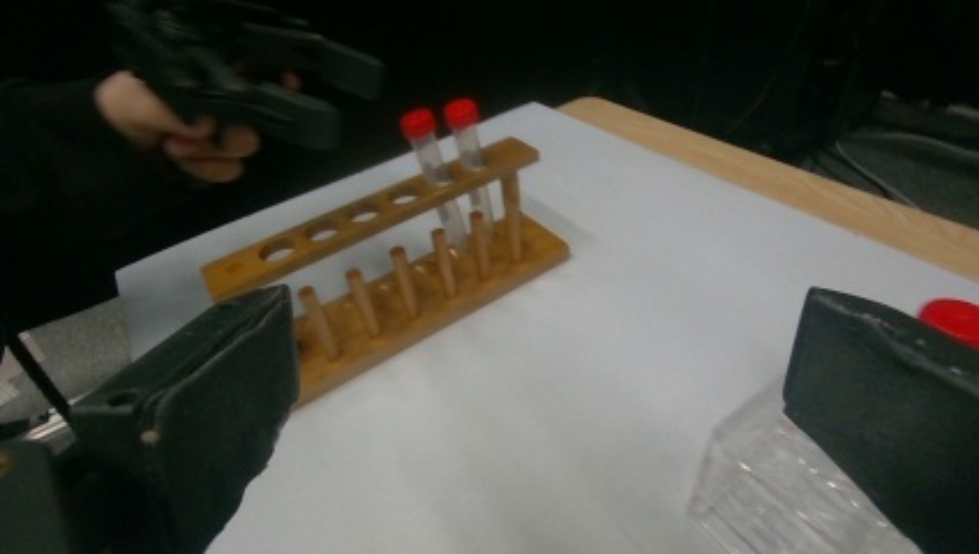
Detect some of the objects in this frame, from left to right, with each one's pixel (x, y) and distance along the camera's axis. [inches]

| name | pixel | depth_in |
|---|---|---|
| wooden test tube rack | [377, 319] | 13.2 |
| test tube with red cap | [419, 128] | 12.8 |
| test tube with red cap | [462, 116] | 12.9 |

